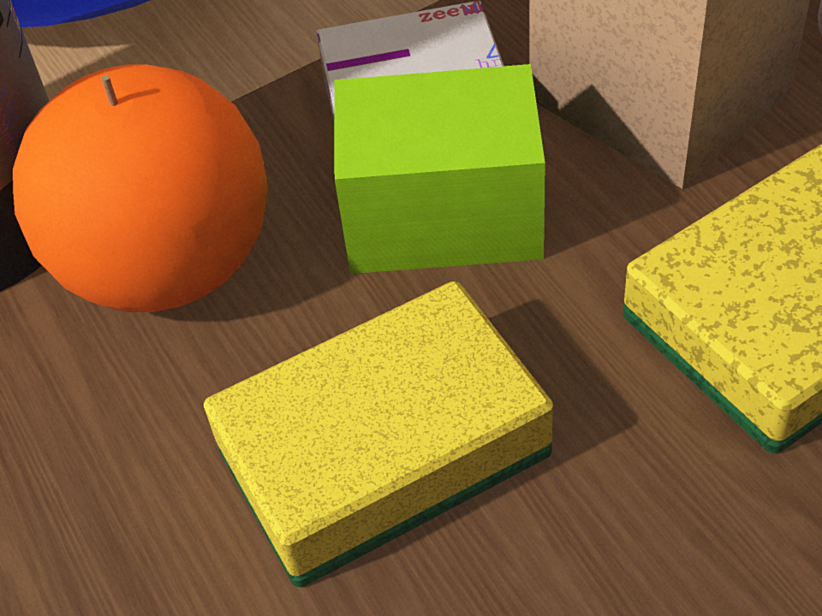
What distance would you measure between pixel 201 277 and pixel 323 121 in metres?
0.109

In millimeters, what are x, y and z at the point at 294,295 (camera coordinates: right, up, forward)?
(-39, 4, 436)

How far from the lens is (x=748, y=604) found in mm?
355

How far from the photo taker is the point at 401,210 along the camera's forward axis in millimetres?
417

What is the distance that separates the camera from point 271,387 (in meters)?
0.378

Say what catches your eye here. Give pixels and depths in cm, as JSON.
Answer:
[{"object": "block", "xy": [439, 168], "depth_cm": 40.4}]

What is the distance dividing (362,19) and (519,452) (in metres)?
0.222

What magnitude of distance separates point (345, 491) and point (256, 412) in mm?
38

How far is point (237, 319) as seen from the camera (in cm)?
43.1

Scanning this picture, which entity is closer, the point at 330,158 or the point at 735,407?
the point at 735,407

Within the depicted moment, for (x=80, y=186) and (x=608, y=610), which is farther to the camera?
(x=80, y=186)

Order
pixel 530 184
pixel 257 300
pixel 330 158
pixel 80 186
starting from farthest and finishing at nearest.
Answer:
pixel 330 158
pixel 257 300
pixel 530 184
pixel 80 186

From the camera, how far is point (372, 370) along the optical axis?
0.380 m

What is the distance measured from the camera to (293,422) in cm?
37.0

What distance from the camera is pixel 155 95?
394 mm

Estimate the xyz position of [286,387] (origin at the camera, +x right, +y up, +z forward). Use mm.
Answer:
(-36, -23, 378)

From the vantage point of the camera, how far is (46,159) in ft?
1.272

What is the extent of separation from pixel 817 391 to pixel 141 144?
20.8cm
